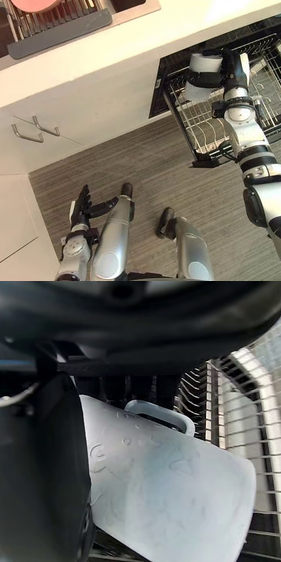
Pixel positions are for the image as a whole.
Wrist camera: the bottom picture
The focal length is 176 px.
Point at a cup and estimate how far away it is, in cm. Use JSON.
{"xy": [172, 492], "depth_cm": 7.5}
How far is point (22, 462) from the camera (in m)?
0.04
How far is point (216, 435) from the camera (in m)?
0.31
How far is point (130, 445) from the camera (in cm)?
8.9
